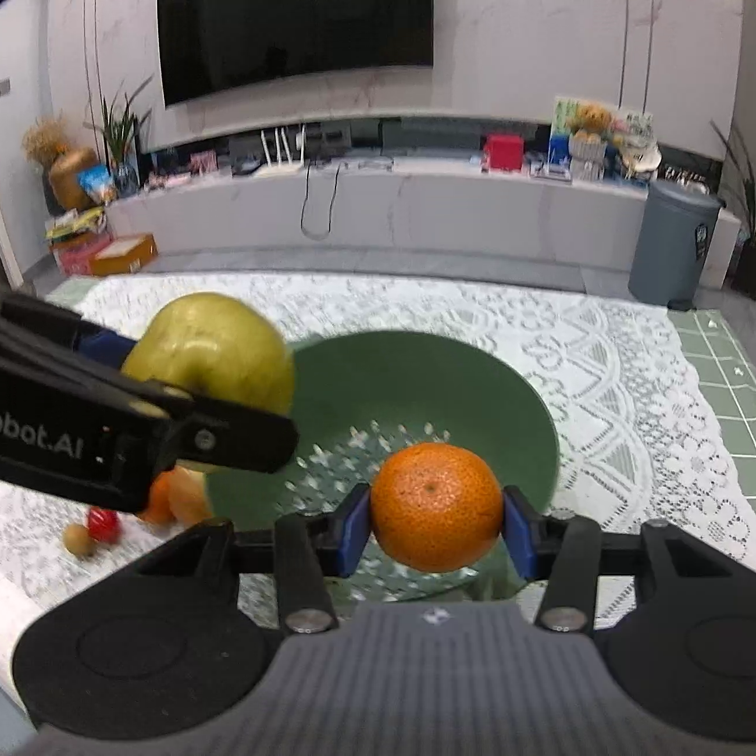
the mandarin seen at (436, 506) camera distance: 12.3 cm
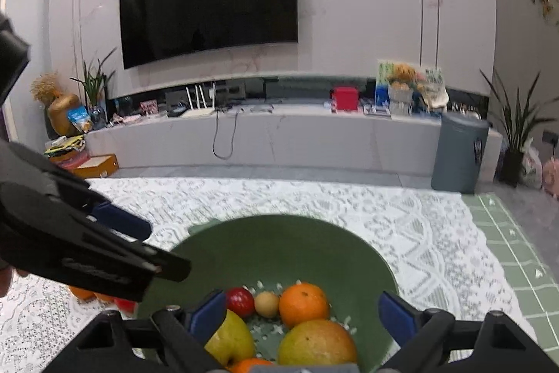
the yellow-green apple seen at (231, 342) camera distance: 19.4 cm
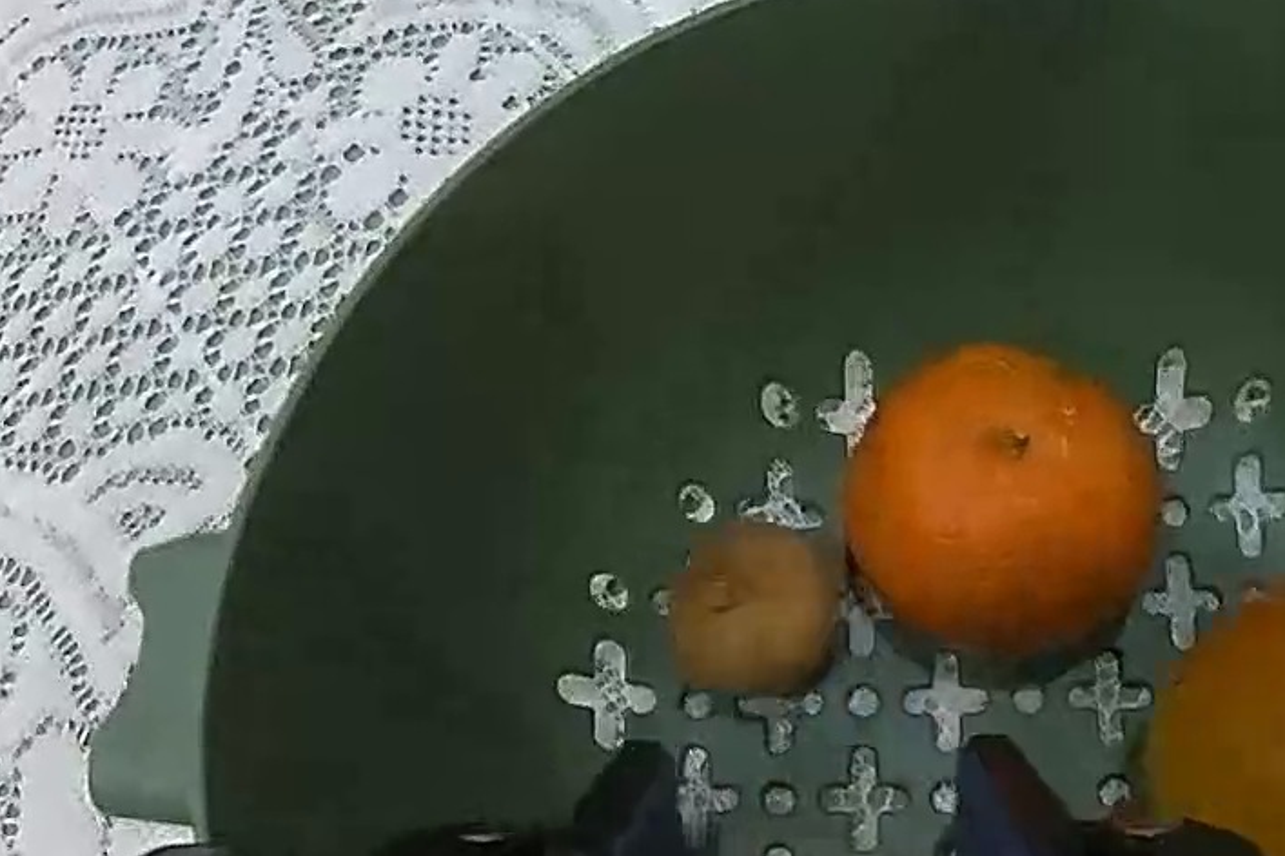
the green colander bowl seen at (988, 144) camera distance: 19.4 cm
